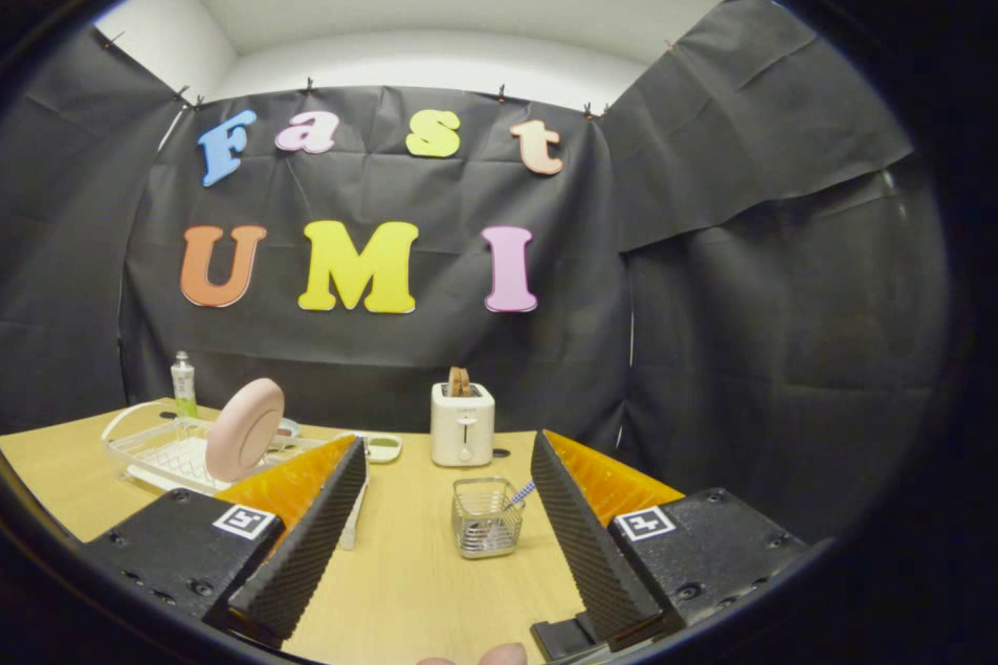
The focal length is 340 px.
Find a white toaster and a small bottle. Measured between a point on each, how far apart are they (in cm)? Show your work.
White toaster: at (463, 423), depth: about 61.4 cm
Small bottle: at (181, 384), depth: about 57.7 cm
Offset in the image plane: about 66.4 cm
Depth offset = 61.4 - 57.7 = 3.7 cm
Total distance = sqrt(offset in the image plane^2 + depth offset^2) = sqrt(66.4^2 + 3.7^2) = 66.5 cm
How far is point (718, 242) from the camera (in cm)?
65.2
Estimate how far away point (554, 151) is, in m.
1.123
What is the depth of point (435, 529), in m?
0.353
